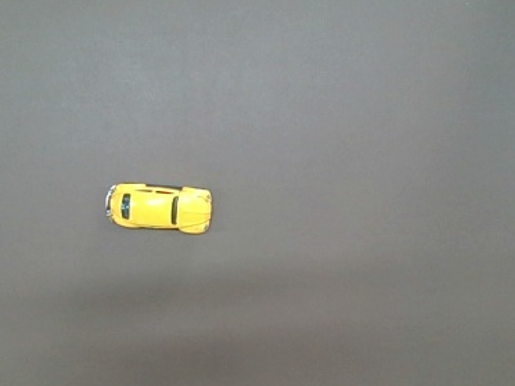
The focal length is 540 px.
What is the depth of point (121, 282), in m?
0.592
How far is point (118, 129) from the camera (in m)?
0.568
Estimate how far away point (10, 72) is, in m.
0.556
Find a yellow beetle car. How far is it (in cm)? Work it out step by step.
Location: (136, 206)
Opposite edges: (105, 204), (210, 211)
Size in the image = √((210 − 105)² + (211 − 204)²) = 105 px
Real size ≈ 11.0 cm
Depth = focal length × real size / size in the image = 540 × 11.0 / 105 = 56.6 cm
